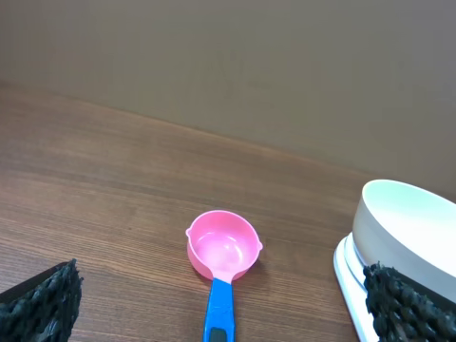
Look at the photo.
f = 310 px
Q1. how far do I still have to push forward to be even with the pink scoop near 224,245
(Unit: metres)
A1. Around 0.195 m to go.

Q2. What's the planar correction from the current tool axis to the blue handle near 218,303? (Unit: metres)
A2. You'd move 0.010 m left and 0.140 m down.

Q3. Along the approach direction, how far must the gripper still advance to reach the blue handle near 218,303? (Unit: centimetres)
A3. The blue handle near 218,303 is 11.2 cm ahead.

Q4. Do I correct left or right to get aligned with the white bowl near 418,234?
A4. Right, judging by the image.

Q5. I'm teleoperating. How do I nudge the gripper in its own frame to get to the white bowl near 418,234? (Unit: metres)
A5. The gripper should go 0.235 m right, 0.165 m down and 0.239 m forward.

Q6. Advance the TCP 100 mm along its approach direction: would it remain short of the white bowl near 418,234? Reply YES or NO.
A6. YES

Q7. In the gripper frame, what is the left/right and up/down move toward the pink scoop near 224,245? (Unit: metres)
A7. In the gripper frame, pointing the fingers straight at the pink scoop near 224,245 calls for a shift of 0.006 m left and 0.146 m down.

